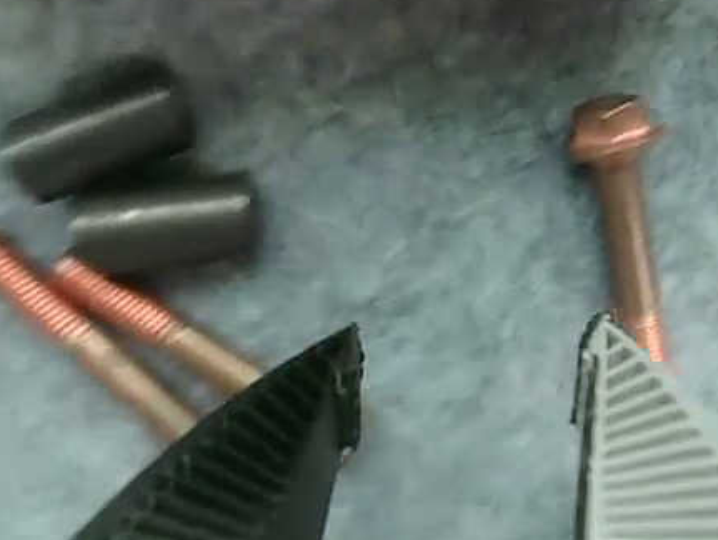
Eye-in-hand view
(1) Of the two, the point at 284,432 and the point at 309,157, which is closest to the camera?
Solution: the point at 284,432
(2) What is the distance between the point at 284,432 and the point at 309,157, measured point to point (inches)? Round it.
Solution: roughly 3 in
(3) Distance between the point at 164,314 and the point at 625,45 please
I need it in inches. Round it.
Solution: roughly 5 in
(4) Range to the point at 527,165 (inches)? Round it.
Solution: roughly 7 in
(5) how far between the point at 495,120 and the point at 189,417
I need it in inches. Round it.
Solution: roughly 4 in
